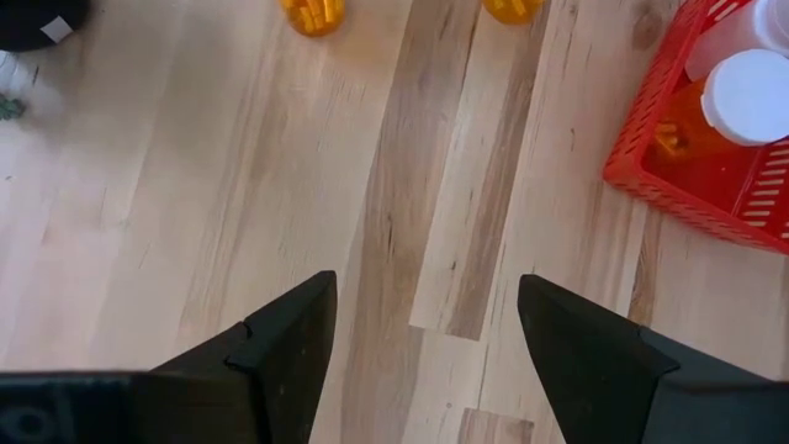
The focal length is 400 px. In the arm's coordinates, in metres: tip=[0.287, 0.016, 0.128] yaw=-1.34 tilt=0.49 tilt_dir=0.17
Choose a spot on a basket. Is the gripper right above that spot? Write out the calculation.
Basket: at (721, 190)
Going straight down, the gripper lands at: (408, 288)
Offset right in the image: about 0.198 m
Offset up in the image: about 0.060 m
Image right, in the arm's axes = (cos(yaw), sin(yaw)) = (cos(-1.34), sin(-1.34)) = (0.229, -0.973)
Image up, in the arm's axes = (-sin(yaw), cos(yaw)) = (0.973, 0.229)
Move = offset right * image right + offset up * image up = 0.198 * (0.229, -0.973) + 0.060 * (0.973, 0.229) = (0.104, -0.179) m
New position = tip + move = (0.287, 0.016) + (0.104, -0.179) = (0.391, -0.163) m
Distance to move = sqrt(0.104^2 + (-0.179)^2) = 0.207 m
Lined up (within 0.02 m)? 0.207 >= 0.02, so no
